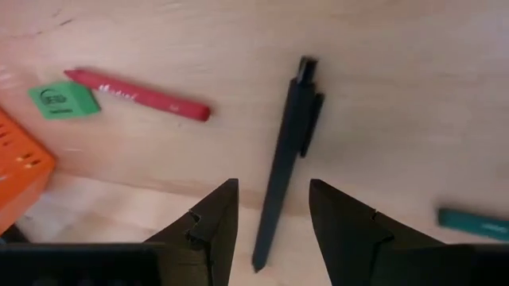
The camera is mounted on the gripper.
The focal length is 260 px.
<question>After a horizontal mirror of the image, is the red crayon found to the right or left of the green eraser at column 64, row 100?
A: right
B: left</question>
<answer>B: left</answer>
<question>To swap the red crayon and the green eraser, which way should someone at the camera slide the red crayon, right or left?
A: right
B: left</question>
<answer>B: left</answer>
